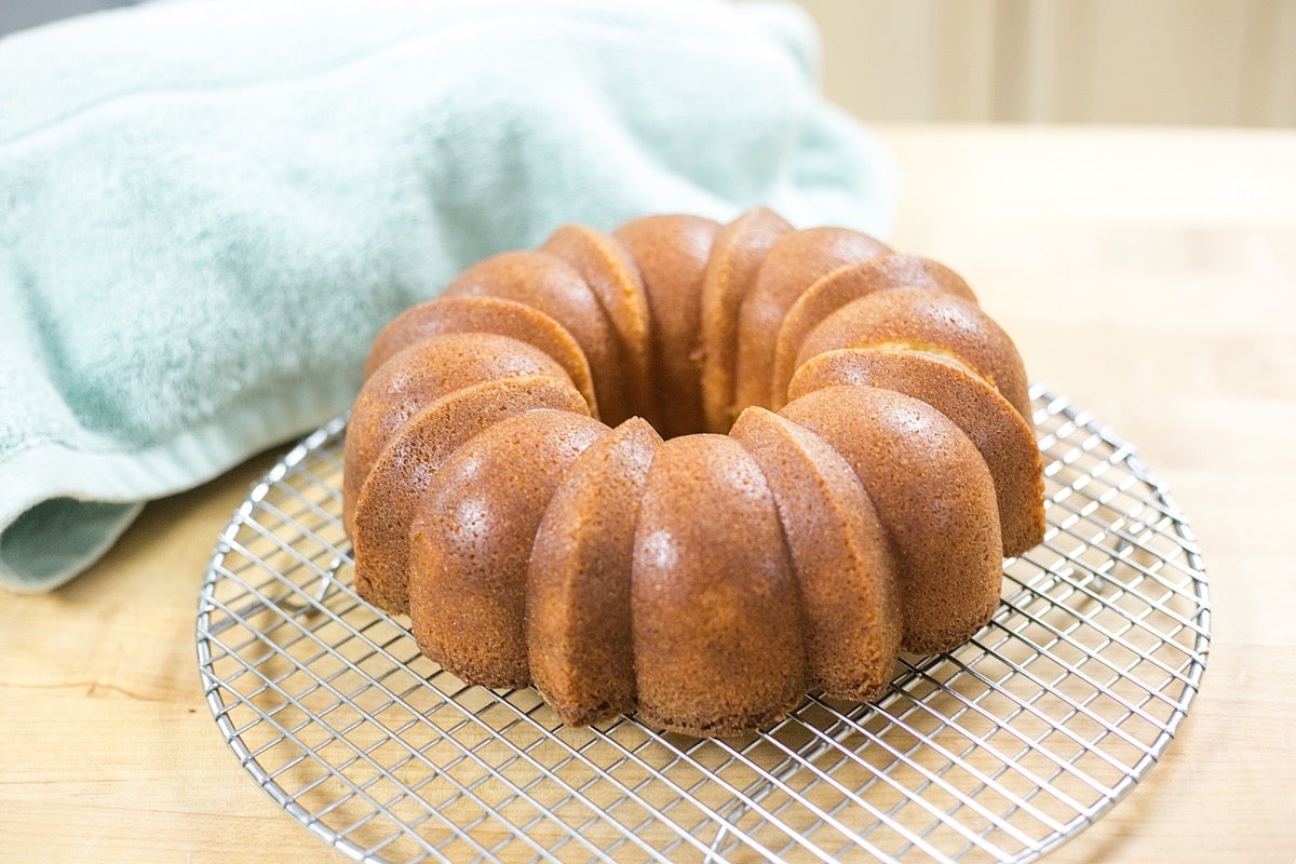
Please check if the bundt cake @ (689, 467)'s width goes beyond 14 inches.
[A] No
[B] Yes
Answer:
[A] No
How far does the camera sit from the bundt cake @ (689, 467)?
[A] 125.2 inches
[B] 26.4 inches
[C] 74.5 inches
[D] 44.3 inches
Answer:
[B] 26.4 inches
